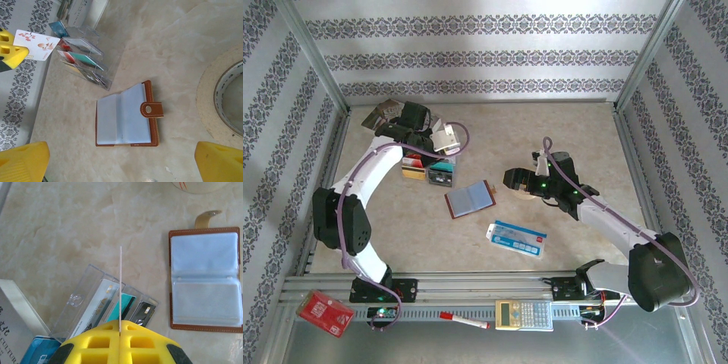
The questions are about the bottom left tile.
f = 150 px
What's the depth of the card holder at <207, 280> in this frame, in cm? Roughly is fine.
23
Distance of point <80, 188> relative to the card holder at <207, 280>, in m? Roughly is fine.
0.30
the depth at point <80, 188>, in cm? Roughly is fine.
31
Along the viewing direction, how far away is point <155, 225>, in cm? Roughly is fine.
26
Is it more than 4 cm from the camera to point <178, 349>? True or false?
true
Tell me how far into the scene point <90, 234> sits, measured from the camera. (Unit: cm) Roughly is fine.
29
